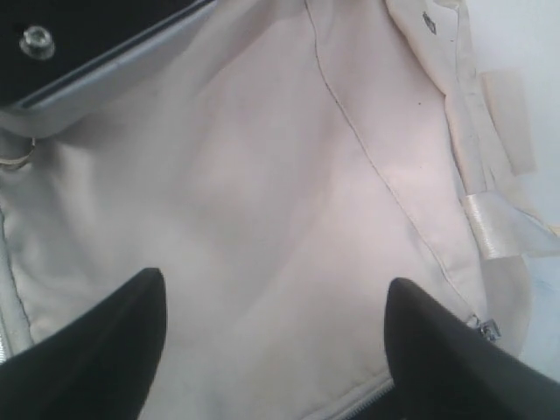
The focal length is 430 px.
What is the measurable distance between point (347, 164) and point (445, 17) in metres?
0.205

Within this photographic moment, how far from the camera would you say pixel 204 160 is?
259 mm

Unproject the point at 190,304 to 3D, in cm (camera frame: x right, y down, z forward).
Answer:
(-4.8, 6.1, 23.5)

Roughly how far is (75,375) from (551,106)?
514 millimetres

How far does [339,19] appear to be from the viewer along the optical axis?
1.038ft

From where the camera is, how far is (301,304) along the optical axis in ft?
0.840

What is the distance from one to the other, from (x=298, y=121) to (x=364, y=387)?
16.9cm

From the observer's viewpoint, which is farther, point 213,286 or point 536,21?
point 536,21

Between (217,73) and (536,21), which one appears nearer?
(217,73)

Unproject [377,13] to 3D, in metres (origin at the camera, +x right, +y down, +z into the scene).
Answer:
(0.074, -0.134, 0.327)

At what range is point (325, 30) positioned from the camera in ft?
1.017

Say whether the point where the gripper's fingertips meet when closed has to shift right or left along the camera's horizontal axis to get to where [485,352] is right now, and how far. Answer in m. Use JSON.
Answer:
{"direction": "right", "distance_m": 0.040}

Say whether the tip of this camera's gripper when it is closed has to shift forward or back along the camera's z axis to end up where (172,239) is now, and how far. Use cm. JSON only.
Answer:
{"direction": "forward", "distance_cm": 12.1}

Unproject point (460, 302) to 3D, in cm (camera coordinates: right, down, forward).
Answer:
(10.9, 6.6, 26.1)

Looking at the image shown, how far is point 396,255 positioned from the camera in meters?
0.274

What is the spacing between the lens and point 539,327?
14.86 inches

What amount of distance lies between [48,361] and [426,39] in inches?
12.64

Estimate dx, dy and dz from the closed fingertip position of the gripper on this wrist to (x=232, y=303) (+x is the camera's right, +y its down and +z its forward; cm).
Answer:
(-2.6, 3.0, 12.2)

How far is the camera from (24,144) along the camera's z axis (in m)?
0.231

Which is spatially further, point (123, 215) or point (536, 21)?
point (536, 21)

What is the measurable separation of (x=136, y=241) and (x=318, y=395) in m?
0.133

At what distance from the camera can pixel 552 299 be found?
0.389 m

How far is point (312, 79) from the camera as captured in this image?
298 millimetres

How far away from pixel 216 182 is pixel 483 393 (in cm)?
20.4

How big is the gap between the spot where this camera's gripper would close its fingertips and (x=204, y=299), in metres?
0.127
